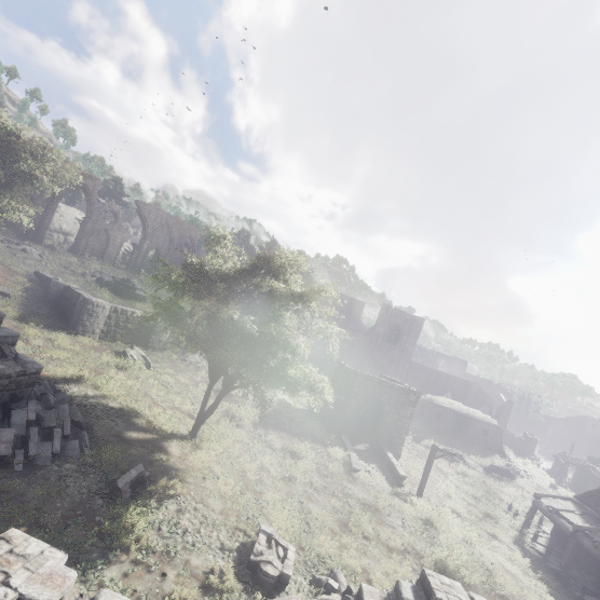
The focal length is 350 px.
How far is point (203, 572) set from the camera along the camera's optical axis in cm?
948

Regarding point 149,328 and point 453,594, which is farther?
point 149,328

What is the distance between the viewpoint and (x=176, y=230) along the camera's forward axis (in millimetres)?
53839

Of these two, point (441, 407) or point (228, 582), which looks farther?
point (441, 407)

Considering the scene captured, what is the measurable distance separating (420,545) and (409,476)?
32.2 ft

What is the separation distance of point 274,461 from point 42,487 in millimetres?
9710

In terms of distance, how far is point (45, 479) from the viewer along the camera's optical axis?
10.5 meters

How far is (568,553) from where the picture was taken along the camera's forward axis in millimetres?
18486

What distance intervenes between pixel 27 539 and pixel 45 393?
7.69 meters

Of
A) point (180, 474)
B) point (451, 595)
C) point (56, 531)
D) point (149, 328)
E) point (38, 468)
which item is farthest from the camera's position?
point (149, 328)

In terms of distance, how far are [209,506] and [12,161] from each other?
18362 mm

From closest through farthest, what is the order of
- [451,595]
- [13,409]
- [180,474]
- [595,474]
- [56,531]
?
1. [56,531]
2. [451,595]
3. [13,409]
4. [180,474]
5. [595,474]

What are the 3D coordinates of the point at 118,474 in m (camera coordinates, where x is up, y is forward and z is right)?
(-5.78, 11.58, -5.96)

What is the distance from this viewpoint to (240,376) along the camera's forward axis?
1396 centimetres

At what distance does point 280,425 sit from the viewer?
21.1m

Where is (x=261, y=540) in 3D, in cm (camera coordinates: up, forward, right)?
(-759, 1074, -118)

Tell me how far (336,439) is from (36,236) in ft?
128

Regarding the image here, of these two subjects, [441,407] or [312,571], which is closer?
[312,571]

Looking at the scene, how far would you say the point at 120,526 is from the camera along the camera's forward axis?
31.5 ft

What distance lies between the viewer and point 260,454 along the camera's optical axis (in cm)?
1708

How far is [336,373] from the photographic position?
2855cm

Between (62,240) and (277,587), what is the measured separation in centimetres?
5761

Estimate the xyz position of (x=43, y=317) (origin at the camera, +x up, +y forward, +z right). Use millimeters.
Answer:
(-1100, 20964, -14857)
